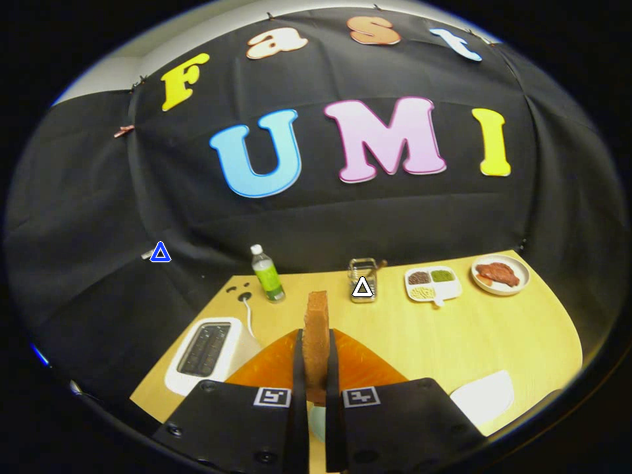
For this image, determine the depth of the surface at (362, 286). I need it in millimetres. About 547mm.
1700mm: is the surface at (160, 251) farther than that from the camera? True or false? false
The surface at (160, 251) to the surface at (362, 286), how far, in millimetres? Just about 898mm.
